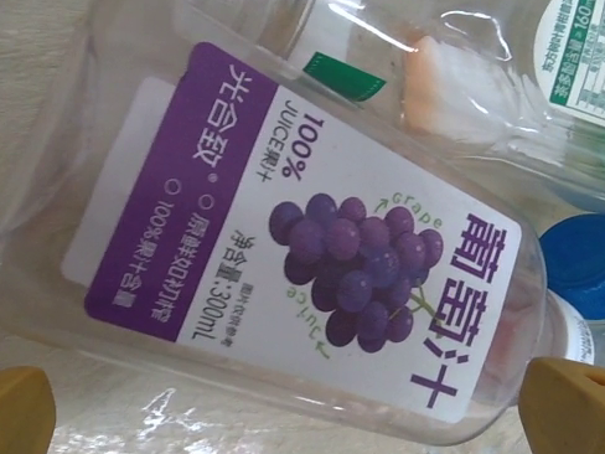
camera-to-point 44,65 distance:
10.7 centimetres
depth at point 599,438:
7.3 centimetres
estimated 3D distance, point 370,215 to point 547,63:
5.3 centimetres
point 370,215 observed depth:
10.3 centimetres
point 497,20 distance from lens:
11.0 centimetres
point 412,258 distance from lens:
10.8 centimetres
depth reading for point 94,11:
11.0 centimetres
point 547,63 camera depth:
10.8 centimetres
